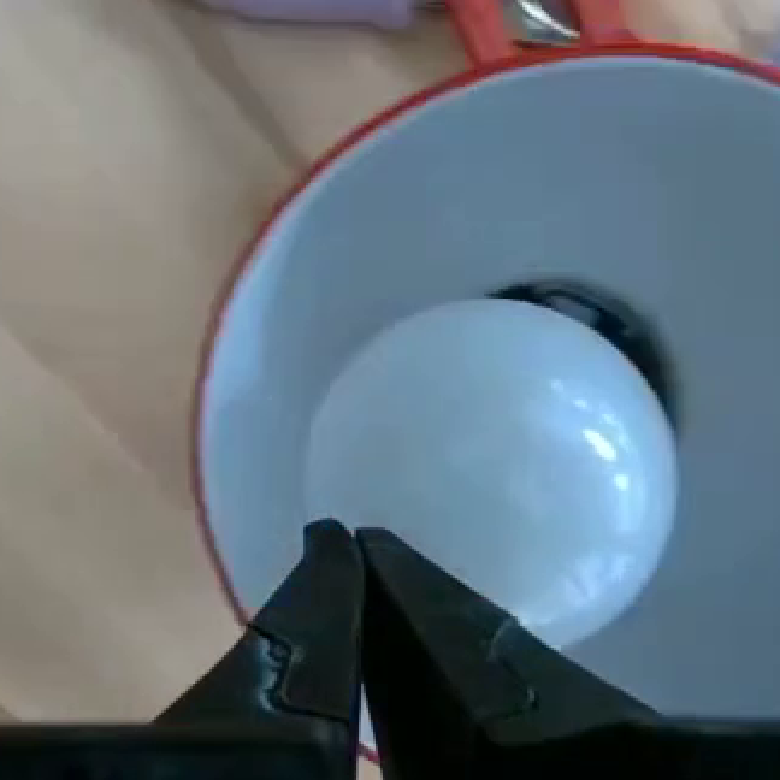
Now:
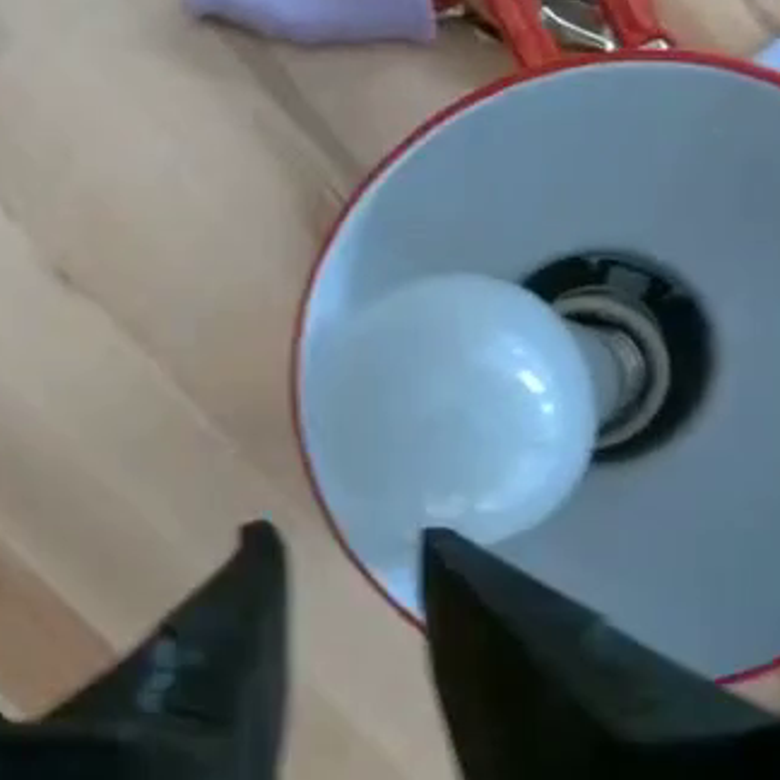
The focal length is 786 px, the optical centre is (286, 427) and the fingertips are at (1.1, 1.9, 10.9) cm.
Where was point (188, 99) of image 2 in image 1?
[115, 74]
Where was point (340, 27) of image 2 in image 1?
[300, 6]
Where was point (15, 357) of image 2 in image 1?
out of view
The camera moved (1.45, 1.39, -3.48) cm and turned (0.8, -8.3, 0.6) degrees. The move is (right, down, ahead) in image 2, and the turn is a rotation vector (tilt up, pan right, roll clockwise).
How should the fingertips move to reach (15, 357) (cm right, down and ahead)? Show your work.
Match in image 1: out of view, so can't triangulate
Depth ≈ 26.8 cm
Right of the camera = (x - centre x) · depth / focal length = (15 - 286) · 26.8 / 786 = -9.2 cm
Down from the camera = (y - centre y) · depth / focal length = (357 - 427) · 26.8 / 786 = -2.4 cm
Offset = (right, down, depth) - fingertips = (-9.2, -2.4, 26.8) - (1.1, 1.9, 10.9) = (-10.3, -4.3, 15.9) cm
Would the fingertips close on that exact spot? no
